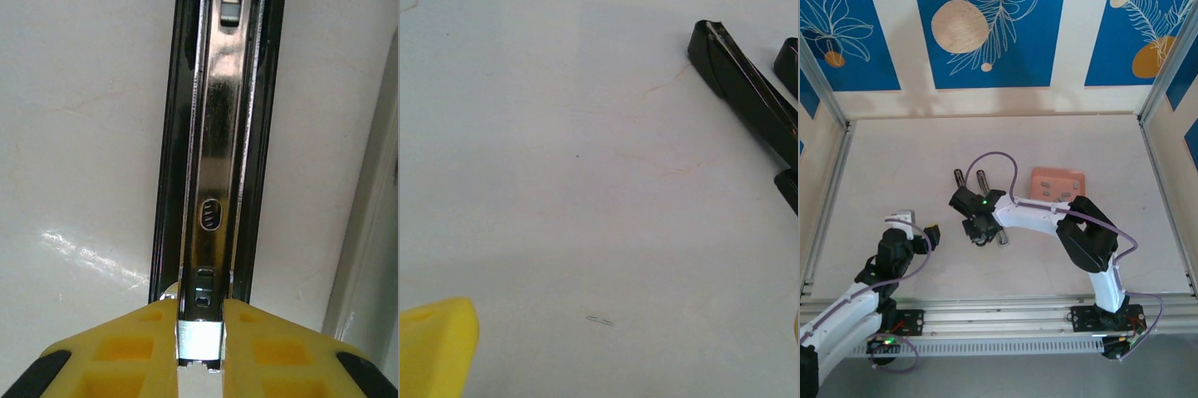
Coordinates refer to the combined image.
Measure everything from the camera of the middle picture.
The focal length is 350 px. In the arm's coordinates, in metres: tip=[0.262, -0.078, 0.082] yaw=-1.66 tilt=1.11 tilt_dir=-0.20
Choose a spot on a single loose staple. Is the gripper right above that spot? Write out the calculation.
Single loose staple: at (599, 320)
Spot straight below the gripper: (599, 364)
Error right in the image ≈ -0.001 m
Error up in the image ≈ 0.019 m
Image right, in the arm's axes = (cos(yaw), sin(yaw)) = (cos(-1.66), sin(-1.66)) = (-0.089, -0.996)
Image up, in the arm's axes = (-sin(yaw), cos(yaw)) = (0.996, -0.089)
Move = error right * image right + error up * image up = -0.001 * (-0.089, -0.996) + 0.019 * (0.996, -0.089) = (0.019, -0.001) m
Target = tip + move = (0.262, -0.078) + (0.019, -0.001) = (0.281, -0.079) m
Distance to move = sqrt(0.019^2 + (-0.001)^2) = 0.019 m
Lined up (within 0.02 m)? 0.019 < 0.02, so yes
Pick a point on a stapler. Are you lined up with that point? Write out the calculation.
Stapler: at (751, 93)
Spot straight below the gripper: (599, 364)
Error right in the image ≈ 0.093 m
Error up in the image ≈ 0.168 m
Image right, in the arm's axes = (cos(yaw), sin(yaw)) = (cos(-1.66), sin(-1.66)) = (-0.089, -0.996)
Image up, in the arm's axes = (-sin(yaw), cos(yaw)) = (0.996, -0.089)
Move = error right * image right + error up * image up = 0.093 * (-0.089, -0.996) + 0.168 * (0.996, -0.089) = (0.159, -0.108) m
Target = tip + move = (0.262, -0.078) + (0.159, -0.108) = (0.421, -0.186) m
Distance to move = sqrt(0.159^2 + (-0.108)^2) = 0.192 m
Lined up (within 0.02 m)? 0.192 >= 0.02, so no
